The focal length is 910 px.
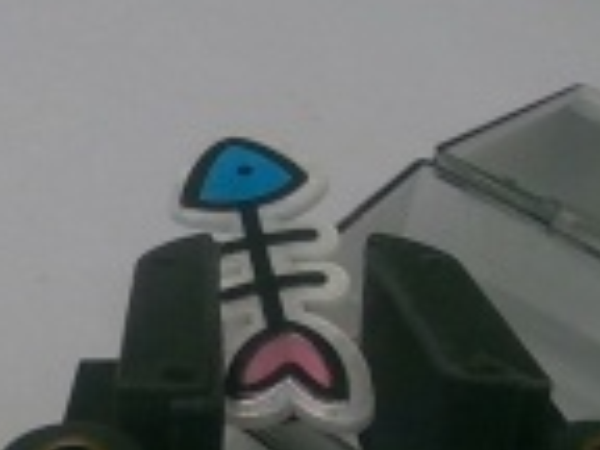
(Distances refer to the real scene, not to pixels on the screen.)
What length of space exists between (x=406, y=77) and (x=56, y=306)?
0.511 ft

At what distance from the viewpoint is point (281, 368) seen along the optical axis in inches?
3.48

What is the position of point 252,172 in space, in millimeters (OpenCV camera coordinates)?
(-6, -6, 109)

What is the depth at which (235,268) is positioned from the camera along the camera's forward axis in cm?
9.6

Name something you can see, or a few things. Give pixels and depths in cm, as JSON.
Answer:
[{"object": "fish-bone sticker", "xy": [264, 289], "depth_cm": 9.4}]

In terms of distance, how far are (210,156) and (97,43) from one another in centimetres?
21.4

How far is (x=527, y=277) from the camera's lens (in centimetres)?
20.4

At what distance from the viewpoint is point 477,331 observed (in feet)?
0.28

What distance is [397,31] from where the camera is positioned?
343 mm

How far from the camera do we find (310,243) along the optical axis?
0.322ft

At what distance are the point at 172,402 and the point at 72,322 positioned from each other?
0.15 m

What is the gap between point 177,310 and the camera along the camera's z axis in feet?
0.27

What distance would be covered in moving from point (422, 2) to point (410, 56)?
0.141 feet

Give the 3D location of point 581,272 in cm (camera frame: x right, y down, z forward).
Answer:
(5.7, 1.0, 19.5)

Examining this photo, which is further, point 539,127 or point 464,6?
point 464,6

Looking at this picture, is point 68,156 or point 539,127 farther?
point 539,127

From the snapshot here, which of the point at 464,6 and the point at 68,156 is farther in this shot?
the point at 464,6

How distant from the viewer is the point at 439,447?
77mm
